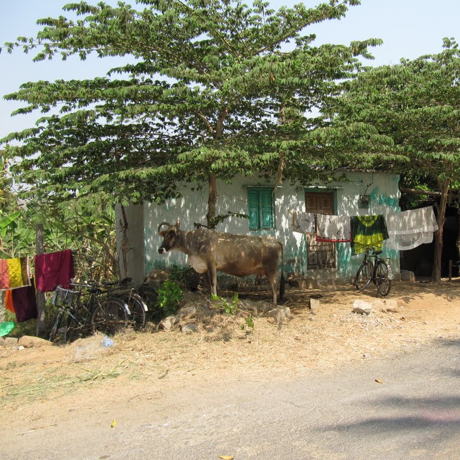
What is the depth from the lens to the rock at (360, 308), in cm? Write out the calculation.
Edge pixels: (352, 307), (371, 307)
Real span across the line of sight ~ 35.9 cm
Span in pixels = 371 - 352 = 19 px
Focal length ~ 500 px
Depth = focal length * real span / span in pixels = 500 * 35.9 / 19 = 944.7 cm
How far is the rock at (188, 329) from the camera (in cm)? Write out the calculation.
Edge pixels: (180, 330), (198, 326)
Real span across the line of sight ~ 30.6 cm
Span in pixels = sqrt((198 - 180)**2 + (330 - 326)**2) = 18 px
Depth = focal length * real span / span in pixels = 500 * 30.6 / 18 = 850.0 cm
